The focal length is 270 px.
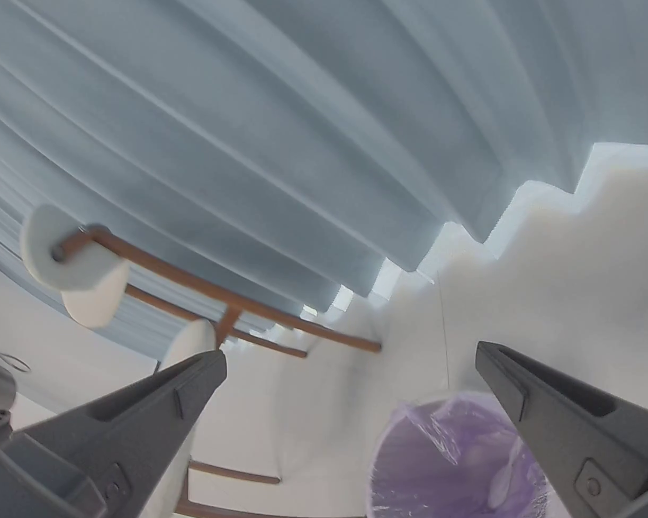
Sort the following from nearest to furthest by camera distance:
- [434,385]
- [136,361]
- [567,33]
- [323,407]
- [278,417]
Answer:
[567,33] < [434,385] < [323,407] < [278,417] < [136,361]

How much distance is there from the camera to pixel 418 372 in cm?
57.7

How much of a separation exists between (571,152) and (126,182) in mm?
975

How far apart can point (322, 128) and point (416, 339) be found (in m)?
0.51

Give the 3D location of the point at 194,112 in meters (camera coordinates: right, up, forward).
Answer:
(-0.214, 0.226, 0.383)

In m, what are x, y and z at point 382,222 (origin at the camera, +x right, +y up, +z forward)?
(0.126, 0.078, 0.580)

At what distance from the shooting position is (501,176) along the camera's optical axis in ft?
1.56

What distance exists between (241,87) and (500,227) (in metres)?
0.60

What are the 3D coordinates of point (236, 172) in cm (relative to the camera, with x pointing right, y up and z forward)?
(-18.9, 17.8, 55.4)

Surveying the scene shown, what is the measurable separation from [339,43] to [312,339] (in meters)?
0.88

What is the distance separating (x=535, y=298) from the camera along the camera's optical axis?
427 mm

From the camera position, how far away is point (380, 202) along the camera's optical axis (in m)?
0.56

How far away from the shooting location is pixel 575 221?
401 millimetres

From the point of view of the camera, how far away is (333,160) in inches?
19.28

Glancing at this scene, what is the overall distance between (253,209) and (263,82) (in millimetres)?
277

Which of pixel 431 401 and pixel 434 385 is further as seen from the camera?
pixel 434 385

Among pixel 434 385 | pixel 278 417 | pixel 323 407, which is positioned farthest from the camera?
pixel 278 417

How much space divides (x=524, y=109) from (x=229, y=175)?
0.57 m

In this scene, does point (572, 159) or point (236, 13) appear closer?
point (236, 13)

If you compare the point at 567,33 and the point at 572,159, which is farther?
the point at 572,159

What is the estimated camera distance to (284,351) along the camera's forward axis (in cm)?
91.7

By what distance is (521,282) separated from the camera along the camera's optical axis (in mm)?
462

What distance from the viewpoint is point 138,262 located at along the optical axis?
44.0 centimetres
